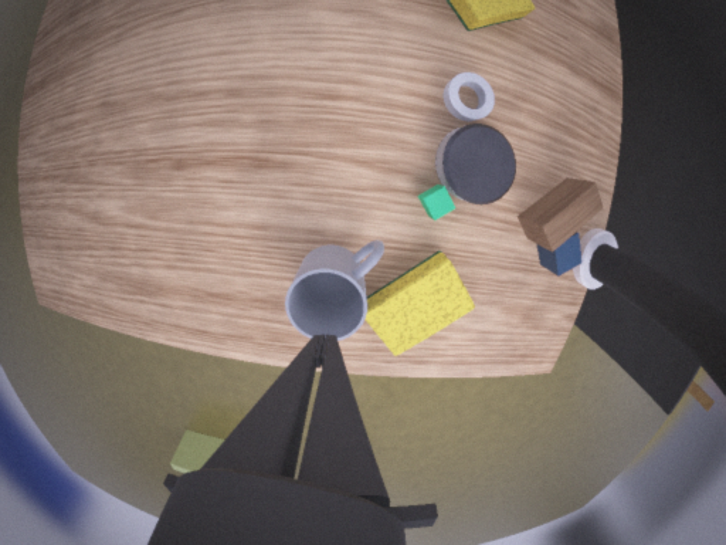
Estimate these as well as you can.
Question: What's nearer the camera in this picture, the mug located at 329,291 or the can located at 475,163?
Answer: The can is nearer.

Question: What's the distance to pixel 250,203 from the camera position, in metres?
Answer: Roughly 0.295m.

Question: the camera and the block located at 437,202 more than 0.36m apart? True or false?
Answer: False.

Question: pixel 136,94 vs pixel 504,12, which is further away
Answer: Pixel 136,94, by depth.

Question: Measure the mug located at 329,291 to the block located at 437,202, straight line. (Unit: metres)
Answer: Best guess: 0.158m.

